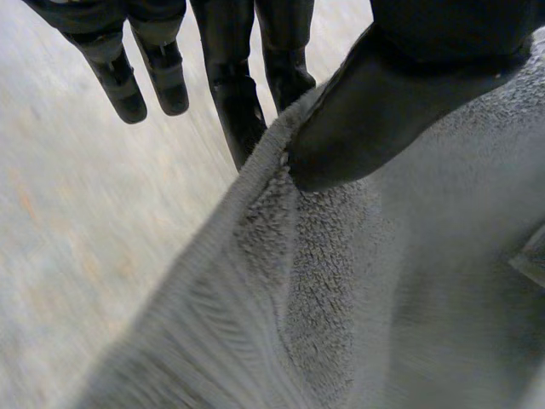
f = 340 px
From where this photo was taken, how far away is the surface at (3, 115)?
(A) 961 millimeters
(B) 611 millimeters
(B) 611 millimeters
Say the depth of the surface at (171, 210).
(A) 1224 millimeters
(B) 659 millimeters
(B) 659 millimeters
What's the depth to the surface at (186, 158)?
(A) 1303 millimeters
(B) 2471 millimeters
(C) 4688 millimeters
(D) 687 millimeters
(D) 687 millimeters
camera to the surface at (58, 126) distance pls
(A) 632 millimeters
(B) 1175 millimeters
(A) 632 millimeters
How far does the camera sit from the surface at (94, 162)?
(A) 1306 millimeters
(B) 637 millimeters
(B) 637 millimeters
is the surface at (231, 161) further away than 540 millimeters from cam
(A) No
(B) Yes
(B) Yes
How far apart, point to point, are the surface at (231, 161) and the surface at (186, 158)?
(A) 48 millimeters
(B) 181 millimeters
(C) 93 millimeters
(C) 93 millimeters
